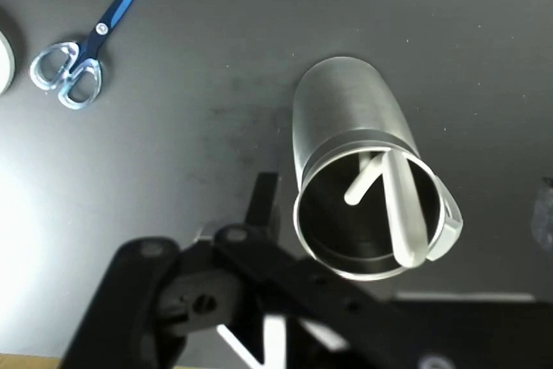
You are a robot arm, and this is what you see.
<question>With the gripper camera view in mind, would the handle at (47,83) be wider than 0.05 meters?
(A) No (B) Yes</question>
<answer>A</answer>
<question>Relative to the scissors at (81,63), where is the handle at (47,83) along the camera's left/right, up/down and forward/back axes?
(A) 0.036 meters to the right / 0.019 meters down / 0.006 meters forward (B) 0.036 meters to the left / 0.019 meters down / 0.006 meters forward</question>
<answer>B</answer>
